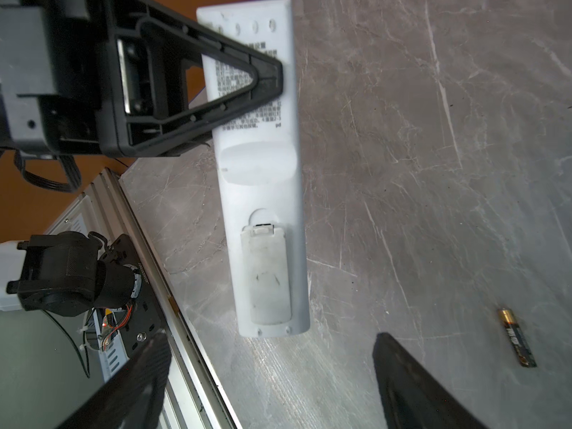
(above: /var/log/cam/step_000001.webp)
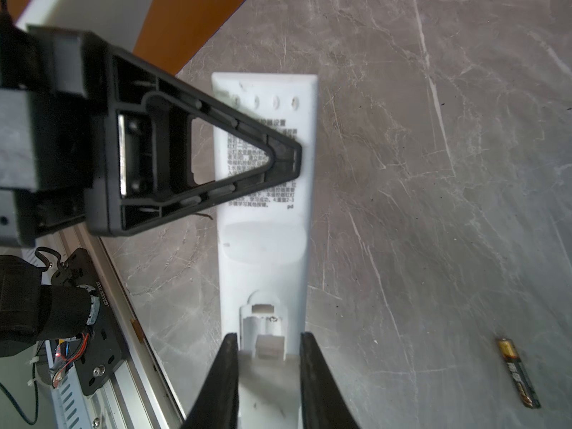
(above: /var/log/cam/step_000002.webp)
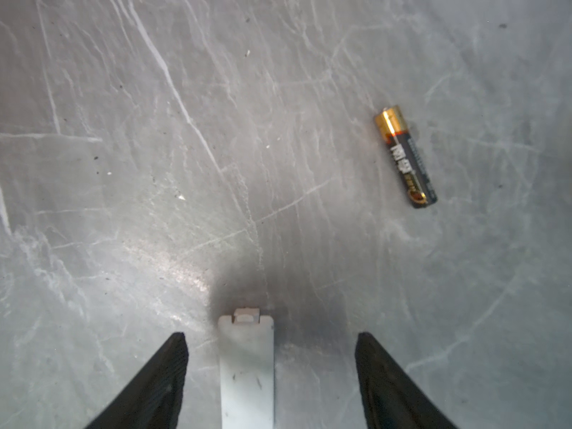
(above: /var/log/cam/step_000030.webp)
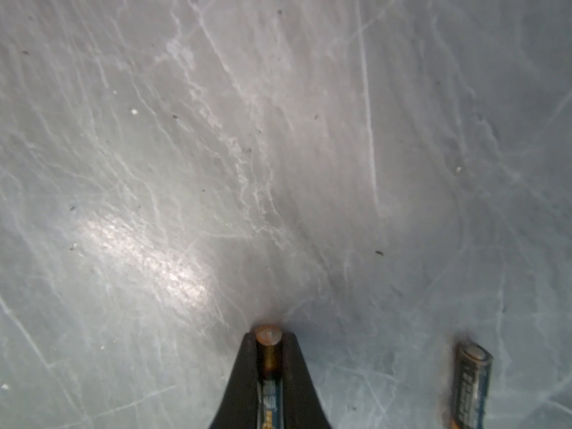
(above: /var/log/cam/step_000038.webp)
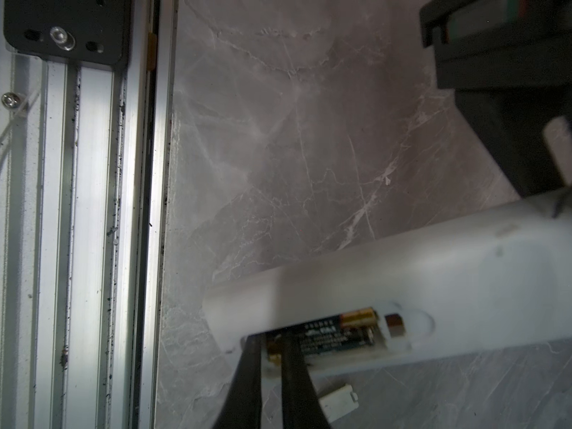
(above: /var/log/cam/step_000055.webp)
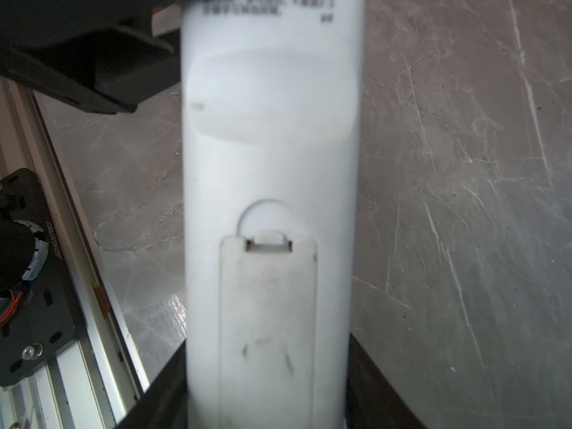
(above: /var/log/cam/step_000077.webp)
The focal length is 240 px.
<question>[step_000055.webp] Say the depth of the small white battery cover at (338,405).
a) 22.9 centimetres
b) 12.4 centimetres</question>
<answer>a) 22.9 centimetres</answer>
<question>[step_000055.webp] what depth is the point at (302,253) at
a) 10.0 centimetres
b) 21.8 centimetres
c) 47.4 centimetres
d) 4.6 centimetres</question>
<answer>b) 21.8 centimetres</answer>
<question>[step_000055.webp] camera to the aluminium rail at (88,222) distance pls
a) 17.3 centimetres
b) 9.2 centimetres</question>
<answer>a) 17.3 centimetres</answer>
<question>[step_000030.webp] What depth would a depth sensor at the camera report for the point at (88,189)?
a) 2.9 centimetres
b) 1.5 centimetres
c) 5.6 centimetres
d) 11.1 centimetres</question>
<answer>d) 11.1 centimetres</answer>
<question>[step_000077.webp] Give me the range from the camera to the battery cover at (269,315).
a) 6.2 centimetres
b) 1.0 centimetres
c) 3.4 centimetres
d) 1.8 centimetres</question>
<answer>a) 6.2 centimetres</answer>
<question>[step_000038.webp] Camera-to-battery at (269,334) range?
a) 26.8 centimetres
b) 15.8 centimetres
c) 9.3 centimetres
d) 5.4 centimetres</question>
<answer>c) 9.3 centimetres</answer>
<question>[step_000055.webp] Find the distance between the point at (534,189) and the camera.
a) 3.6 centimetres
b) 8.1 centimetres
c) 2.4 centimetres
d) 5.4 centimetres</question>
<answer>b) 8.1 centimetres</answer>
